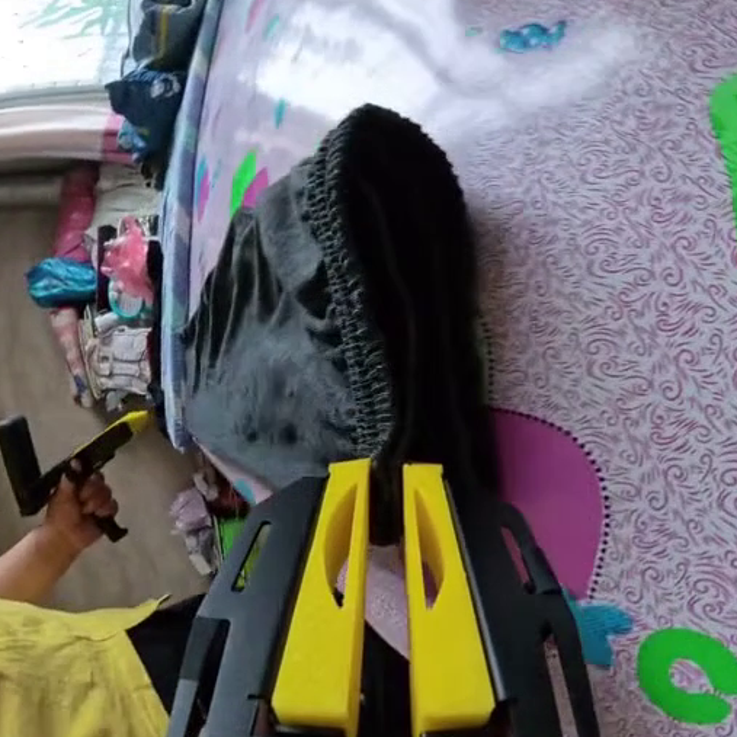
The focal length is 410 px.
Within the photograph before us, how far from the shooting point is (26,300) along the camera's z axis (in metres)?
2.870

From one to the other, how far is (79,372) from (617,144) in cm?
348.6

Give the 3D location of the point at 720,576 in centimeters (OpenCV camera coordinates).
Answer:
(13.4, 6.9, 10.5)

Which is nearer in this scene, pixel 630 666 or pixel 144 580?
pixel 630 666

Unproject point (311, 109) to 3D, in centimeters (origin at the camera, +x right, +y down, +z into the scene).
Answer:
(-6.6, -30.8, 44.4)

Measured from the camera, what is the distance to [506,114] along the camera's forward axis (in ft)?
0.682

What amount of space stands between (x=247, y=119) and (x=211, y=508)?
3325 mm

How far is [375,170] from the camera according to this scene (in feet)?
0.659

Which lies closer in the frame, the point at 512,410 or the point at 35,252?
the point at 512,410

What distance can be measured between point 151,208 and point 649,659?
337.6cm

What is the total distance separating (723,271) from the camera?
0.118 metres

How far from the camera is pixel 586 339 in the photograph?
169mm

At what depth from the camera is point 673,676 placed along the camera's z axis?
0.353 ft

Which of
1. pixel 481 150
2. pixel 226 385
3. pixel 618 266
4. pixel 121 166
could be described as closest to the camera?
pixel 618 266

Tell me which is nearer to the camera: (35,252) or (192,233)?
(192,233)

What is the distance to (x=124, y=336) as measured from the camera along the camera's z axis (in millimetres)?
2248

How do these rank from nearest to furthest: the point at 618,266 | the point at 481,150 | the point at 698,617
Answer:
the point at 698,617 < the point at 618,266 < the point at 481,150

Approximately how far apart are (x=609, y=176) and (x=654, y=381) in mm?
93

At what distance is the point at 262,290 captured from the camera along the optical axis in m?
0.502

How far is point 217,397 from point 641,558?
75.6 cm

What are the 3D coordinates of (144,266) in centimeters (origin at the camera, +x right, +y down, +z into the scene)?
(-112.6, -56.5, 193.3)

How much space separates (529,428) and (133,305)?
8.379 ft

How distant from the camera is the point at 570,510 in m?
0.168
